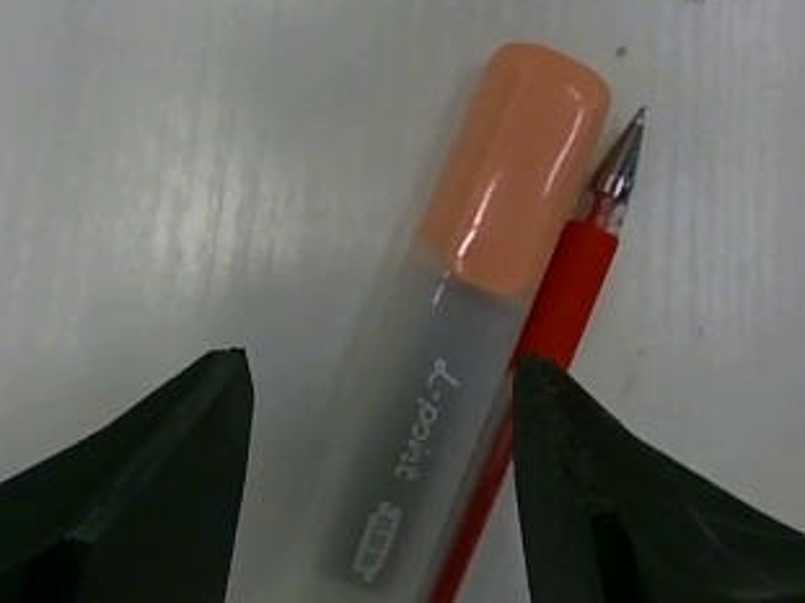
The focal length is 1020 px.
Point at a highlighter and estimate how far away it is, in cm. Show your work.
Position in the image: (423, 376)
Edges: (361, 343), (496, 395)
Span in pixels = √((496 - 361)² + (395 - 343)²) = 145 px
Physical span ≈ 2.6 cm
Depth = focal length · physical span / span in pixels = 1020 · 2.6 / 145 = 18.3 cm
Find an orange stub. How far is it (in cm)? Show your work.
Position in the image: (521, 156)
Edges: (468, 284), (564, 54)
Span in pixels = √((564 - 468)² + (284 - 54)²) = 249 px
Physical span ≈ 4.5 cm
Depth = focal length · physical span / span in pixels = 1020 · 4.5 / 249 = 18.4 cm
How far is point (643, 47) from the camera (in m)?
0.20
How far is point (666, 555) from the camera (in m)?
0.07
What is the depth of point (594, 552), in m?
0.08
